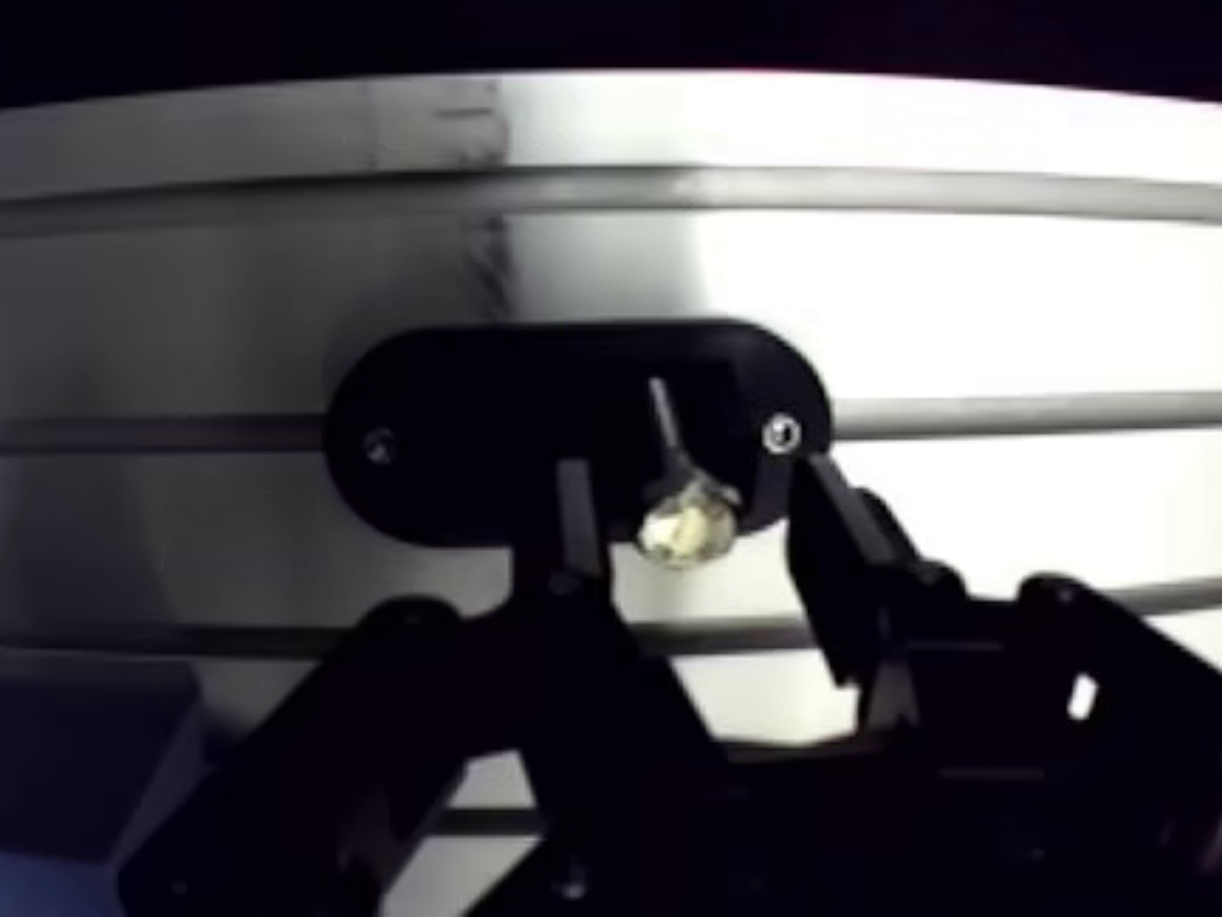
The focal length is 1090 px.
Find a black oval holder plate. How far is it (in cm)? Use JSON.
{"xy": [472, 402], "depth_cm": 21.9}
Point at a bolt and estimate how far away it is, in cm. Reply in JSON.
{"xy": [780, 418], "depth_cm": 21.5}
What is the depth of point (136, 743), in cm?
22.0
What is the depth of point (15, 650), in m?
0.245
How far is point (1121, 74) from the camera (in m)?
0.207
